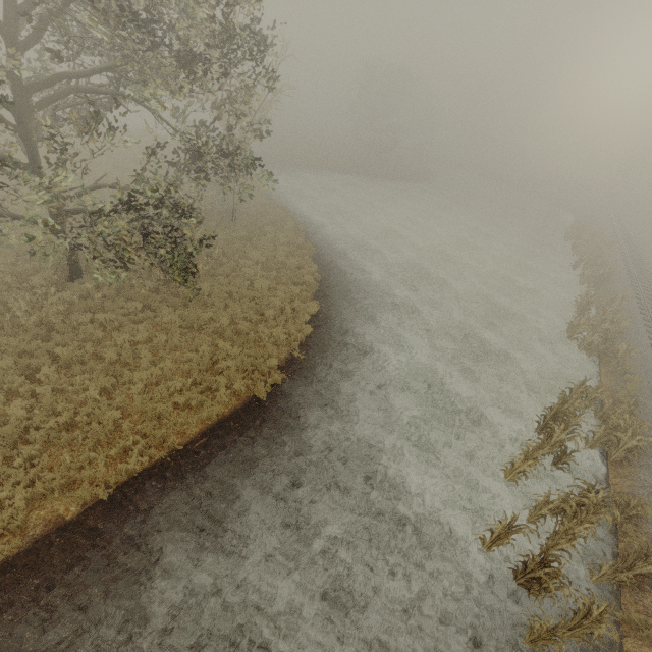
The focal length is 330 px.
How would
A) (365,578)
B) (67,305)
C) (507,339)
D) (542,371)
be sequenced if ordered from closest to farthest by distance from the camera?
(365,578)
(67,305)
(542,371)
(507,339)

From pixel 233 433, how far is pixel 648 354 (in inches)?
833

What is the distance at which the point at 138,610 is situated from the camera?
20.8 ft

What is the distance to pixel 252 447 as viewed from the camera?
30.9 ft

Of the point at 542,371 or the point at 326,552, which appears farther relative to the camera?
the point at 542,371

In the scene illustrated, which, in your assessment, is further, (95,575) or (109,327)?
(109,327)

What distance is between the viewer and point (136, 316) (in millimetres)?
12797

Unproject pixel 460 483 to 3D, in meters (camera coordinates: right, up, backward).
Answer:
(4.13, -4.82, -9.98)

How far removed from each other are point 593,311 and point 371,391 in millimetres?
19664

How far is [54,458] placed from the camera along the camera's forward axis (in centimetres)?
809

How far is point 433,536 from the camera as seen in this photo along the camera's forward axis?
858 cm

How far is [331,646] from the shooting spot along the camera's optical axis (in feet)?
21.4

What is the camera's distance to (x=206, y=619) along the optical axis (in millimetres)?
6445

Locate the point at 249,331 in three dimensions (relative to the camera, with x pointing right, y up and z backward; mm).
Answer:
(-3067, -223, -13000)

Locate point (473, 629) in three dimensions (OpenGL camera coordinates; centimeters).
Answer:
(324, -666, -716)

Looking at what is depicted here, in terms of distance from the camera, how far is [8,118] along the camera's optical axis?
29.7m

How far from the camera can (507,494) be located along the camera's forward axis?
10.0 m

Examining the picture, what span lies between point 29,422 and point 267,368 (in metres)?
6.47

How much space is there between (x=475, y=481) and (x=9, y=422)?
42.7 feet

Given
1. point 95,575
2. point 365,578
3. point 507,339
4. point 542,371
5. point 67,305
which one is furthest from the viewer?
point 507,339

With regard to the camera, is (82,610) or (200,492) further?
(200,492)
